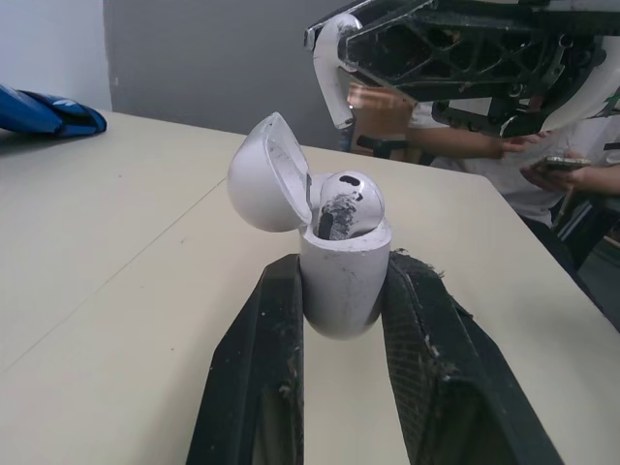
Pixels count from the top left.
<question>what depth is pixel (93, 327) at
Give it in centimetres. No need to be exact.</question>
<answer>23 centimetres</answer>
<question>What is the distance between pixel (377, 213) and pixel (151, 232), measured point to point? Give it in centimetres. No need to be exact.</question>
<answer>30 centimetres</answer>
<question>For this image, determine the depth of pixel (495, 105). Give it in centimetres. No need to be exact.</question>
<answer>14 centimetres</answer>
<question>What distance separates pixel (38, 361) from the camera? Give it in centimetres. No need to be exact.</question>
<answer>20 centimetres</answer>
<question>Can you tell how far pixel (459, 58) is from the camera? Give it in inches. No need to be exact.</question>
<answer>4 inches</answer>
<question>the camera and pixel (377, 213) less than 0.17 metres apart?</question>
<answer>Yes</answer>
